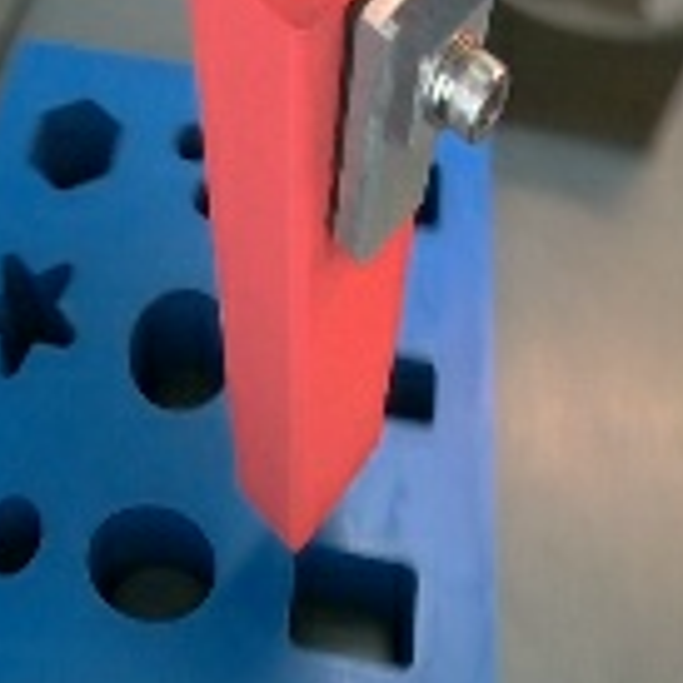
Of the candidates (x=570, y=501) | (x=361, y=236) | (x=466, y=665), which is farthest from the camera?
(x=570, y=501)

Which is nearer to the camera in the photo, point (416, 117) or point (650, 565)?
point (416, 117)

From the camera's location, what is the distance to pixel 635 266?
0.406 meters

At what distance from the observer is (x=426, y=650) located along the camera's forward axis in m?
0.267

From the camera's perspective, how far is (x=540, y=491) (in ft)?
1.150

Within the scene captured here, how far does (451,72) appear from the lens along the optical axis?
0.379 ft

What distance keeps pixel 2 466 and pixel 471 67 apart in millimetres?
223

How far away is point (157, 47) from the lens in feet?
1.433

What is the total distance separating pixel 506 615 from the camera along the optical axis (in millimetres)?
327

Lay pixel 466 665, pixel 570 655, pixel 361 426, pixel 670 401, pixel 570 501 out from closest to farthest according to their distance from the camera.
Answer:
pixel 361 426 → pixel 466 665 → pixel 570 655 → pixel 570 501 → pixel 670 401

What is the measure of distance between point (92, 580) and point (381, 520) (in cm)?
10.3

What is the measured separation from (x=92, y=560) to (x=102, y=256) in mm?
96

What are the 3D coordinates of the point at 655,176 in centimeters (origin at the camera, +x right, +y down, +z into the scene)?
(16.6, -6.6, 43.2)

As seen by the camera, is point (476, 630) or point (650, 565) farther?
point (650, 565)

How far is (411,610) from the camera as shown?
0.931 ft

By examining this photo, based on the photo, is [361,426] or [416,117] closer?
[416,117]

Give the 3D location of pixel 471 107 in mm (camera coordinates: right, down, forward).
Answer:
(19, -26, 116)

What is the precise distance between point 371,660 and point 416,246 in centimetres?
12.7

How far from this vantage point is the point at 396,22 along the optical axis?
0.116 meters

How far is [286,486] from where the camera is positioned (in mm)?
211

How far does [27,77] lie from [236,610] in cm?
21.5

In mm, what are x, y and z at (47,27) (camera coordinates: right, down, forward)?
(-171, -137, 435)

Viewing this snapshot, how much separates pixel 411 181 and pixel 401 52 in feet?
0.111
